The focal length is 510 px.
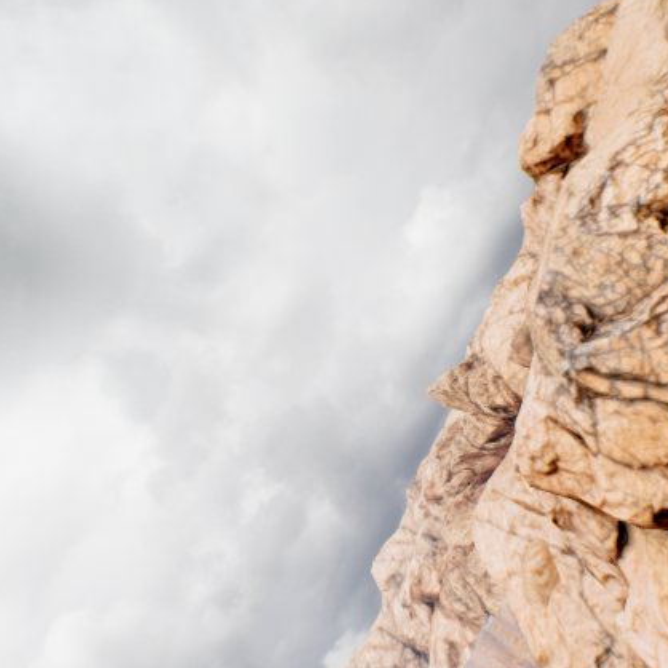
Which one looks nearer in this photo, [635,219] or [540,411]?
[635,219]

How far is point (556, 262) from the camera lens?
27509mm

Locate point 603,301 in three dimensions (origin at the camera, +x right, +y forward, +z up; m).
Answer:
(13.42, 26.34, 1.55)

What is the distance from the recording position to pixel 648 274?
78.8ft

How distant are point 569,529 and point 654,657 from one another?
8.20 meters

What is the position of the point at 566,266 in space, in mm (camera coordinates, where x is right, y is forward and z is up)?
(11993, 27179, 3411)

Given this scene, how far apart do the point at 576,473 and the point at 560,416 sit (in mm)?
4033

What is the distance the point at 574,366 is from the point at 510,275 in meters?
32.0

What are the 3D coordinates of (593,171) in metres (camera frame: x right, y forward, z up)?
(13.06, 26.77, 8.05)

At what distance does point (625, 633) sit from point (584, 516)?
21.4 feet

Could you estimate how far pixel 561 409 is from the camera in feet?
93.9

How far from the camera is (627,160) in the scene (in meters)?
25.7

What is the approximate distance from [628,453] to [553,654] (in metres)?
32.0

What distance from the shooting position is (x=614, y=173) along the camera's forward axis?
25.9m

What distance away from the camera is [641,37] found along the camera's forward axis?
32215 millimetres

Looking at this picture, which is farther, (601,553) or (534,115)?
(534,115)

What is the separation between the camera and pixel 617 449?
26.5 metres

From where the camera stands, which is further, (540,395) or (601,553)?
(601,553)

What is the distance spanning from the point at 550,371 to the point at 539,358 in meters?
1.89

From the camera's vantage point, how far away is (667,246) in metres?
23.2

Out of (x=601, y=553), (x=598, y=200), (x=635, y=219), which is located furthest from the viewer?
(x=601, y=553)

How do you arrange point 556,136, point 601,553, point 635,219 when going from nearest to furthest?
point 635,219 < point 601,553 < point 556,136

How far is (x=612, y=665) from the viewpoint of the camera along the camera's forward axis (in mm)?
43417
